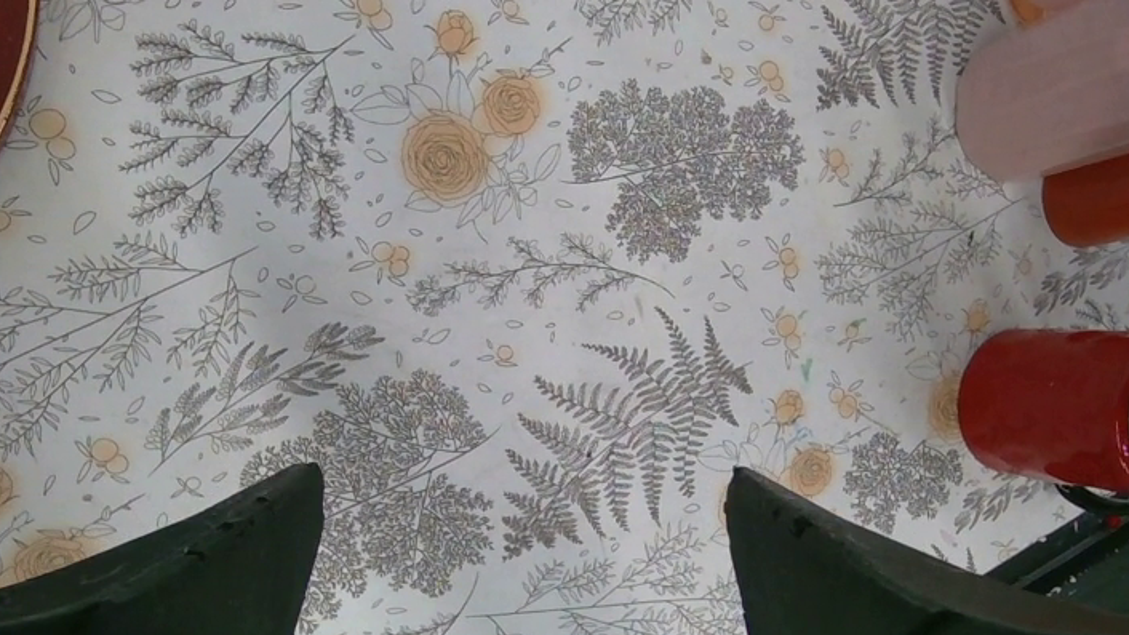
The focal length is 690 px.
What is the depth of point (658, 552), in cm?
35.7
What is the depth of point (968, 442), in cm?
40.6
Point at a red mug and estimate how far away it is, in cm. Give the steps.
Location: (1078, 399)
Opposite edges: (1079, 484), (1083, 332)
Size in the image = sqrt((1083 - 1079)**2 + (484 - 332)**2) = 152 px
Physical size ~ 8.0 cm
Distance from the camera = focal length * physical size / size in the image = 690 * 8.0 / 152 = 36.3 cm
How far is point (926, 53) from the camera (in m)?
0.38
